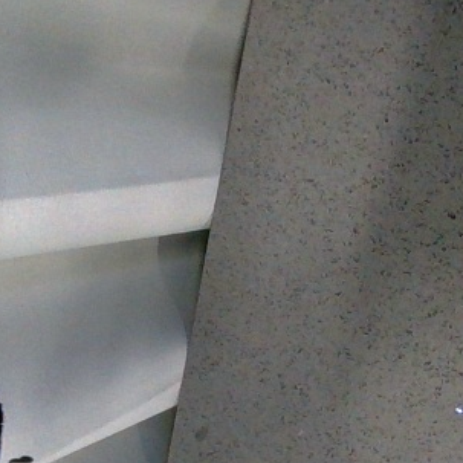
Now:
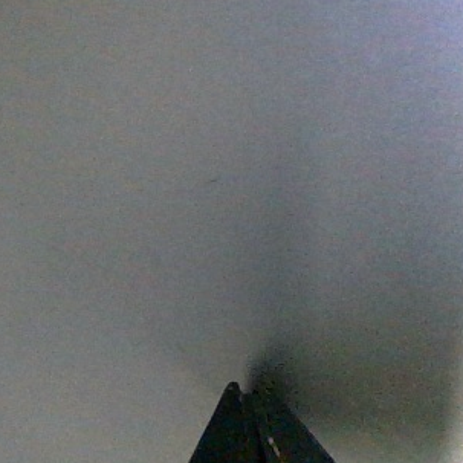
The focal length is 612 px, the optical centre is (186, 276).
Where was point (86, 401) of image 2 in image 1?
out of view
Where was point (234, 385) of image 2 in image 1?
on the gripper
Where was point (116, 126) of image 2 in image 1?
out of view
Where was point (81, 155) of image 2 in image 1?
out of view
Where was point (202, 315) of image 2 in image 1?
out of view
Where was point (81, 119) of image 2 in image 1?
out of view
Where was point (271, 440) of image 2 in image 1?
on the gripper
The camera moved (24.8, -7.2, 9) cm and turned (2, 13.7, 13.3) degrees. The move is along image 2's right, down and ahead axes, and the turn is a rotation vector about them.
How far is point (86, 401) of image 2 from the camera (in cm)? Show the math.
Match in image 1: out of view, so can't triangulate
Estimated depth ≈ 12.2 cm
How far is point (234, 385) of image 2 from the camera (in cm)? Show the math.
Match in image 1: it moves with the camera, so can't triangulate
Estimated depth ≈ 9.3 cm
